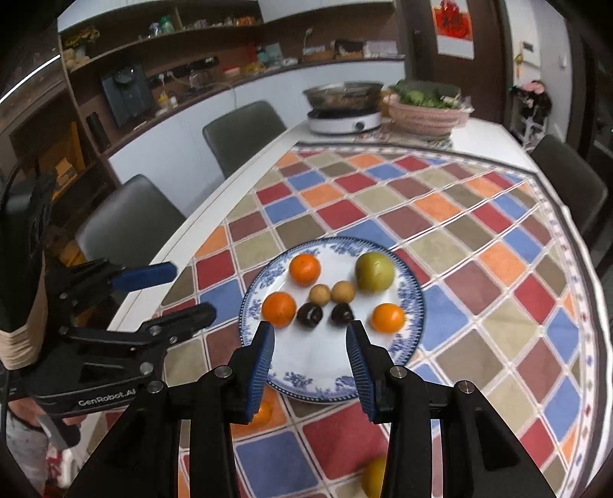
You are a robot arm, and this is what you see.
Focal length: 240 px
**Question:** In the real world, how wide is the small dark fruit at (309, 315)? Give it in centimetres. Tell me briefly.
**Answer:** Close to 2.6 centimeters.

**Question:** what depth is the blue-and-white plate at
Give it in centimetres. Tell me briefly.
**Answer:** Maybe 22.8 centimeters.

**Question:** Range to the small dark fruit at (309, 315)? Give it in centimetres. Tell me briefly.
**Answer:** 24.9 centimeters or so.

